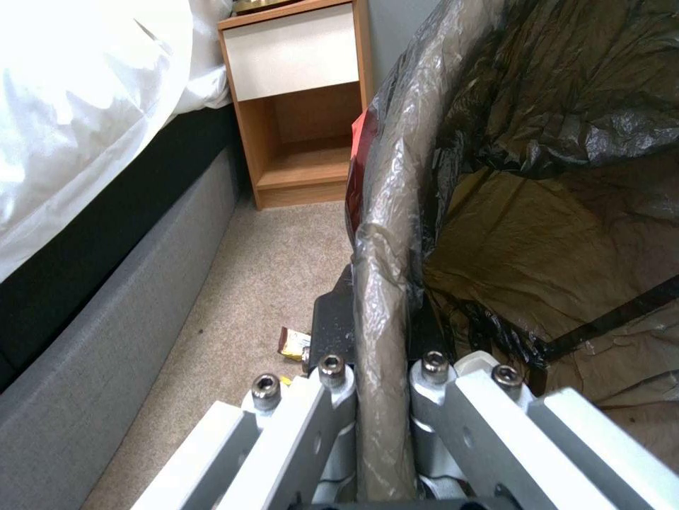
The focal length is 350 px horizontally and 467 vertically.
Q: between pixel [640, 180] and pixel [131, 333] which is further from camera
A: pixel [131, 333]
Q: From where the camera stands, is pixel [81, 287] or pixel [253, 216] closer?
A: pixel [81, 287]
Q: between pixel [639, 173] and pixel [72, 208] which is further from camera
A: pixel [72, 208]
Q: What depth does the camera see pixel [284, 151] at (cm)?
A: 124.7 cm
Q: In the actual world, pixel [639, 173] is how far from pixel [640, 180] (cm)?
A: 0.4 cm
